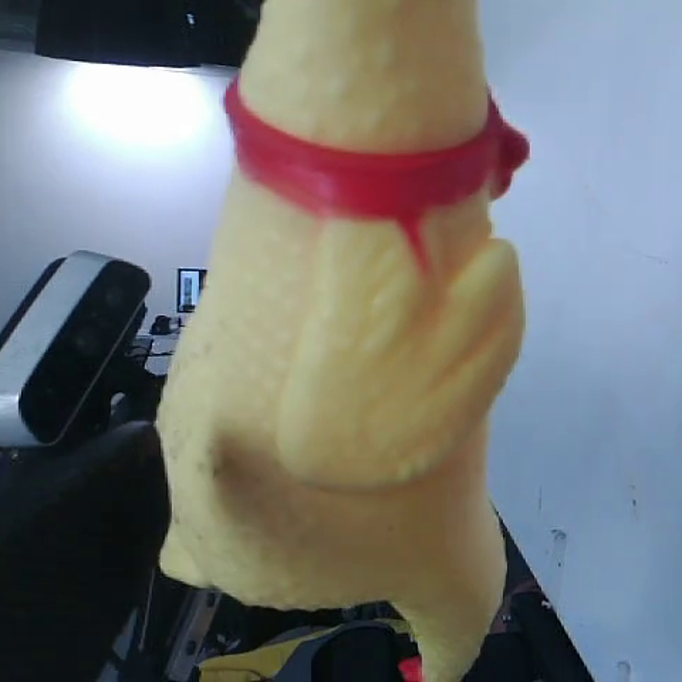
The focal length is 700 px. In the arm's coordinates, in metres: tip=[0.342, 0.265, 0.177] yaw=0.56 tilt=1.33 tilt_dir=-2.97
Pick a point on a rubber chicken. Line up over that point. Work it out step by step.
Rubber chicken: pixel (344, 357)
Going straight down, the gripper lands: right of the image
Error right in the image ~ 0.019 m (as if seen from straight overhead; perspective puts the point's pixel left of the landing spot)
Error up in the image ~ 0.027 m
Image right, in the arm's axes = (cos(yaw), sin(yaw)) = (cos(0.56), sin(0.56)) = (0.847, 0.531)
Image up, in the arm's axes = (-sin(yaw), cos(yaw)) = (-0.531, 0.847)
Move = error right * image right + error up * image up = 0.019 * (0.847, 0.531) + 0.027 * (-0.531, 0.847) = (0.002, 0.033) m
Target = tip + move = (0.342, 0.265) + (0.002, 0.033) = (0.344, 0.298) m
Length of the move = sqrt(0.002**2 + 0.033**2) = 0.033 m
Already lined up (within 0.02 m)? 0.033 >= 0.02, so no
